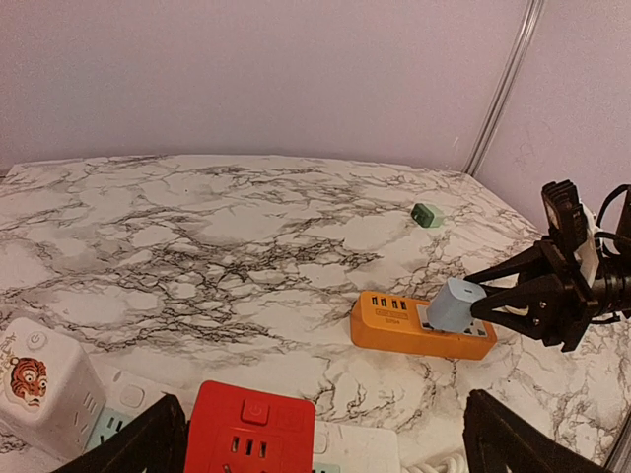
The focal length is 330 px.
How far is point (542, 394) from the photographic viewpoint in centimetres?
29.7

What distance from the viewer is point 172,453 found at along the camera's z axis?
81mm

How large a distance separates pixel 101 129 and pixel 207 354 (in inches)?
18.02

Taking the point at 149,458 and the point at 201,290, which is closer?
the point at 149,458

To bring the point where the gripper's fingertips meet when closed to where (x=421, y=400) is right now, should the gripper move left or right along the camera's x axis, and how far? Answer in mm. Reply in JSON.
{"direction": "right", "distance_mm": 90}

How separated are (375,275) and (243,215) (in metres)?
0.192

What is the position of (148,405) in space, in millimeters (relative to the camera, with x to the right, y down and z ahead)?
(-113, 106, 180)

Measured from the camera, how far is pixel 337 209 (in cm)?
51.9

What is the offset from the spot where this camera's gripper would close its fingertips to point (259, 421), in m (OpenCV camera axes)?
(-0.030, 0.030, 0.046)

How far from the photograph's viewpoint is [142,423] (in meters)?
0.072

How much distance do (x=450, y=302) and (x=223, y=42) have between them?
52.4 cm

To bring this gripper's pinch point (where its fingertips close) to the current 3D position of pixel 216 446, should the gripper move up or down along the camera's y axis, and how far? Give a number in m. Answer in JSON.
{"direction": "down", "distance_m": 0.037}

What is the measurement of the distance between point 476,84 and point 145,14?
2.597 ft

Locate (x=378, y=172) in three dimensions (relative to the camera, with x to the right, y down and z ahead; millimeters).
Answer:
(122, -152, 702)

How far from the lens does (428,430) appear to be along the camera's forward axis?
245mm

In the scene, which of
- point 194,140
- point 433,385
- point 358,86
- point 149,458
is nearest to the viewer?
point 149,458

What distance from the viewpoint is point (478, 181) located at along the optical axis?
0.937 m

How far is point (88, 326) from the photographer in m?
0.239

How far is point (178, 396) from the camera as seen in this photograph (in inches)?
7.65

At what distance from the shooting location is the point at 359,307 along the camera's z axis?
1.018 feet

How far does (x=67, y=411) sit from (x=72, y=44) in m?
0.536

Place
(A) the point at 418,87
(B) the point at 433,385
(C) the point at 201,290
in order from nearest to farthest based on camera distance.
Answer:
(B) the point at 433,385, (C) the point at 201,290, (A) the point at 418,87

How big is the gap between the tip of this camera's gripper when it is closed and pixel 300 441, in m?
0.060

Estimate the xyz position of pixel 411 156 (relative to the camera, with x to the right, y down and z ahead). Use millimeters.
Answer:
(232, -224, 819)

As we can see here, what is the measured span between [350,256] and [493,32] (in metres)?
0.748

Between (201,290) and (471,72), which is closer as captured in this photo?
(201,290)

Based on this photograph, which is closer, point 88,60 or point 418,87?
point 88,60
